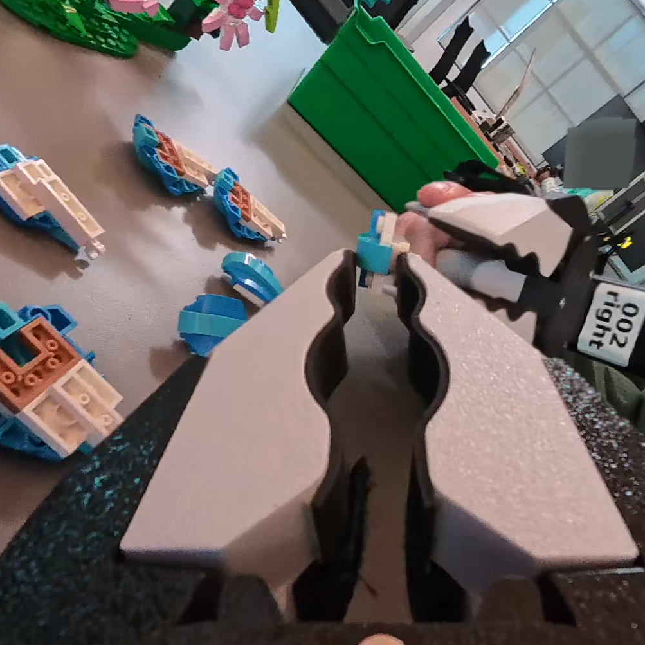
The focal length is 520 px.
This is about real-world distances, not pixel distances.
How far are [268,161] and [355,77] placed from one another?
15.1cm

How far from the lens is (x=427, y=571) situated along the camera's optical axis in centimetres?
21.5

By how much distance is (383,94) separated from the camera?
0.468 meters

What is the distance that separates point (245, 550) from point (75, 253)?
0.529 ft

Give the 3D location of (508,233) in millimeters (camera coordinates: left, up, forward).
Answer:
(-64, 30, 170)

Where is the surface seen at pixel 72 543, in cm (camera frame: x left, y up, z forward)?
(3.0, -2.7, 6.9)

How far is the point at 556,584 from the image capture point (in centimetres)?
5.9

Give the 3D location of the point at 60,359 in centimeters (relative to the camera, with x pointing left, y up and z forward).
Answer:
(7.2, -1.0, 15.5)

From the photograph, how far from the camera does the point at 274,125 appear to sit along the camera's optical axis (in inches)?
16.91

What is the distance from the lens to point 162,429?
3.30 inches

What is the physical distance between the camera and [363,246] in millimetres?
140

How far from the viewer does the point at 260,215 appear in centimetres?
28.8

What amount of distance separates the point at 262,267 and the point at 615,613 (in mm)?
213

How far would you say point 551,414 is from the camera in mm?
80

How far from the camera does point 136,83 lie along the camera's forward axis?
0.997ft
